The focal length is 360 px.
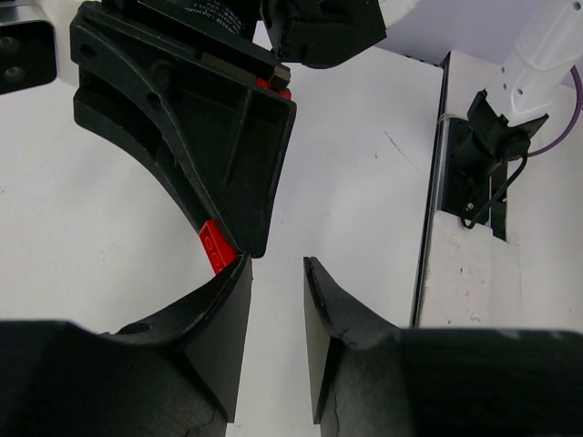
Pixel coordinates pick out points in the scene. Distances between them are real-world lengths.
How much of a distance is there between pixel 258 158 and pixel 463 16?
68.1 centimetres

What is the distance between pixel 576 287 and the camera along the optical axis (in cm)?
51.7

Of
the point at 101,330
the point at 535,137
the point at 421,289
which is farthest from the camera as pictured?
the point at 535,137

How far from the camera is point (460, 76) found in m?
0.68

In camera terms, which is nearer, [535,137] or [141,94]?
[141,94]

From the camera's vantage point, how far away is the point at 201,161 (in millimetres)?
158

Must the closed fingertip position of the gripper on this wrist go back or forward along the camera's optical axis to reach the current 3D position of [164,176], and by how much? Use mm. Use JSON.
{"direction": "forward", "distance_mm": 25}

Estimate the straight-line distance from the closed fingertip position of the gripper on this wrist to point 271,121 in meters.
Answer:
0.07

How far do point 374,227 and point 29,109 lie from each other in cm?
53.3

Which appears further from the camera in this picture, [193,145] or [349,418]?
[193,145]

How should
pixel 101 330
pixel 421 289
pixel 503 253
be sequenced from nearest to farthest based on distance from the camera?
pixel 101 330 → pixel 421 289 → pixel 503 253

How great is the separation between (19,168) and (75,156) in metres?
0.07

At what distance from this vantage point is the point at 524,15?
62.4 centimetres

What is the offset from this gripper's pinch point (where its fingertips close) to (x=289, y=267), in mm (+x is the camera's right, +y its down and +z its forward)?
(5, 42, 313)

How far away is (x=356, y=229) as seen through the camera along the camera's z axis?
501 mm

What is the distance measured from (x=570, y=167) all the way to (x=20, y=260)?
84.8cm

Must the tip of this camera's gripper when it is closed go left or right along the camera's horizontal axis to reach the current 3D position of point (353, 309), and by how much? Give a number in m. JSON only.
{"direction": "right", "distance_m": 0.022}

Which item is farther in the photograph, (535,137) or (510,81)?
(535,137)

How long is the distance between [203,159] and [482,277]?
1.508 ft

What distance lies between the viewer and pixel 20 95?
53.0 cm

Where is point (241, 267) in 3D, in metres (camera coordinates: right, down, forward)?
(-0.017, 0.017, 0.129)

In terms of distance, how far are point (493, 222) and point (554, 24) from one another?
286mm

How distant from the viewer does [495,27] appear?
25.73 inches

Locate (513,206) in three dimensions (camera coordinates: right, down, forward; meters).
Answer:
(0.359, -0.023, 0.568)

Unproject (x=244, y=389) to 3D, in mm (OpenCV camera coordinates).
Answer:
(-50, 185, 389)

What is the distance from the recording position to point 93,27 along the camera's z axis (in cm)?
14.4

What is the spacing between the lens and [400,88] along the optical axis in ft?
2.13
